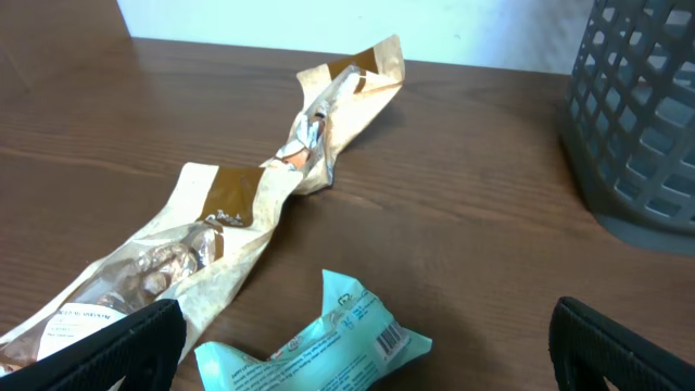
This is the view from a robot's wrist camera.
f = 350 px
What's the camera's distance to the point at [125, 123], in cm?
It's roughly 43.0 centimetres from the lens.
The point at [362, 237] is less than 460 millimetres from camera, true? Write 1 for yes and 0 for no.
1
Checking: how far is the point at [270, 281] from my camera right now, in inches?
About 10.6 inches.
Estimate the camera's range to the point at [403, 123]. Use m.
Somewhere near 0.438 metres.
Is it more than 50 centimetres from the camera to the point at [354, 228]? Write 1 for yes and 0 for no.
0
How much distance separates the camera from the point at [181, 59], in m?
Depth: 0.573 metres.
